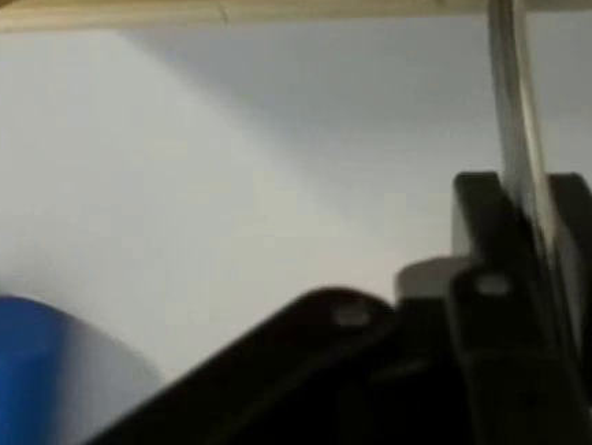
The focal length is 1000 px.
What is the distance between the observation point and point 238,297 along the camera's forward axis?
0.28m

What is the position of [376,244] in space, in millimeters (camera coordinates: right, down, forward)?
(22, 6, 269)

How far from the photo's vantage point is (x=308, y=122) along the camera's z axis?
25.5cm

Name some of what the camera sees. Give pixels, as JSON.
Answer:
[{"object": "pale wooden open-topped box", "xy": [233, 4]}]

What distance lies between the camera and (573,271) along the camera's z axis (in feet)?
0.47

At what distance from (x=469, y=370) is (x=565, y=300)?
0.05m

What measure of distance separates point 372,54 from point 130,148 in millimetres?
69

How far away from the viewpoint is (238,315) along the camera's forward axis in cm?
28.4

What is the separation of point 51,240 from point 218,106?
0.207 feet

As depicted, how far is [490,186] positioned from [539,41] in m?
0.09

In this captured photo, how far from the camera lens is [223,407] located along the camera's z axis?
0.10 metres

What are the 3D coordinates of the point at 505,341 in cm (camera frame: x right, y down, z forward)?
(2.3, 1.3, 11.2)

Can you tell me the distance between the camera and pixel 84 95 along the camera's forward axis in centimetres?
26.0

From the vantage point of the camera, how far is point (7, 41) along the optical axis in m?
0.26

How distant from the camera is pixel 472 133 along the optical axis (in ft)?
0.82
